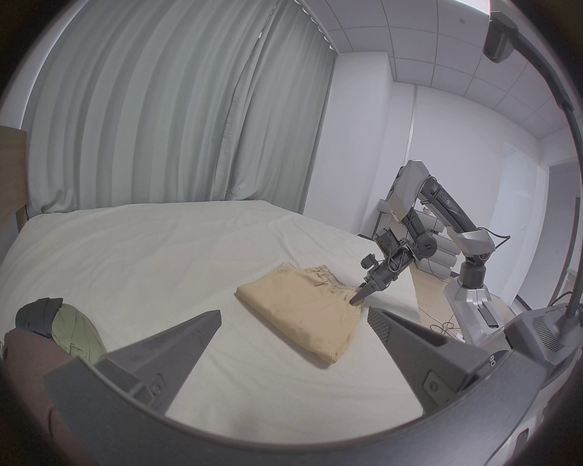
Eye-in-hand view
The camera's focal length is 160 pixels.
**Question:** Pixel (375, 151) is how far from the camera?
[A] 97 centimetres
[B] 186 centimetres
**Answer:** B

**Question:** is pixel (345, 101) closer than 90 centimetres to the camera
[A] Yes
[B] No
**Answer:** B

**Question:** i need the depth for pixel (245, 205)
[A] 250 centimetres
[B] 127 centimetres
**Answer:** B

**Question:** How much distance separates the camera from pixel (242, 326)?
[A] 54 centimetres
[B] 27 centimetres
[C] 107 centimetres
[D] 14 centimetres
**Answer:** B

